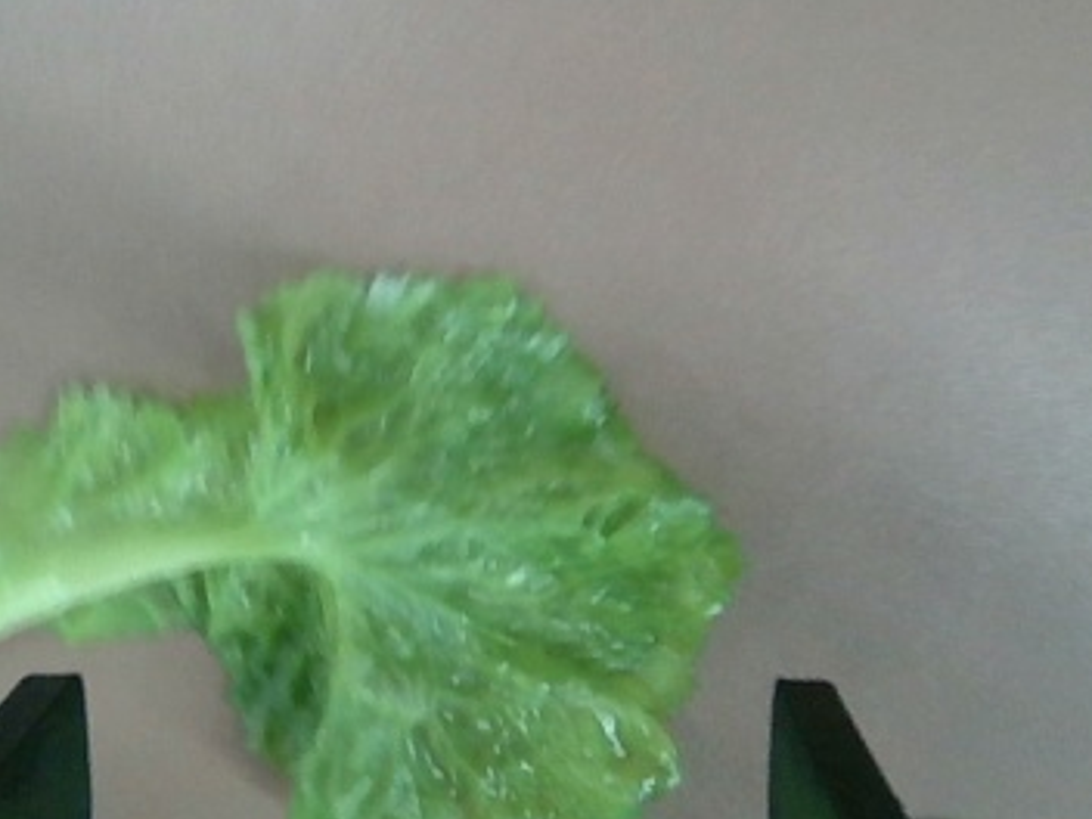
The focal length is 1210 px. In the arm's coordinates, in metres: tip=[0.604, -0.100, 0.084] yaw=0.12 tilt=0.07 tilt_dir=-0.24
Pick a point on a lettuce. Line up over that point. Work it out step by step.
Lettuce: pixel (404, 578)
Going straight down, the gripper lands at: (428, 563)
Error right in the image ≈ -0.005 m
Error up in the image ≈ -0.003 m
Image right, in the arm's axes = (cos(yaw), sin(yaw)) = (cos(0.12), sin(0.12)) = (0.993, 0.120)
Image up, in the arm's axes = (-sin(yaw), cos(yaw)) = (-0.120, 0.993)
Move = error right × image right + error up × image up = -0.005 × (0.993, 0.120) + (-0.003) × (-0.120, 0.993) = (-0.005, -0.004) m
Goal = tip + move = (0.604, -0.100) + (-0.005, -0.004) = (0.599, -0.104) m
Distance to move = √((-0.005)² + (-0.004)²) = 0.006 m
Lined up already (within 0.02 m)? 0.006 < 0.02, so yes
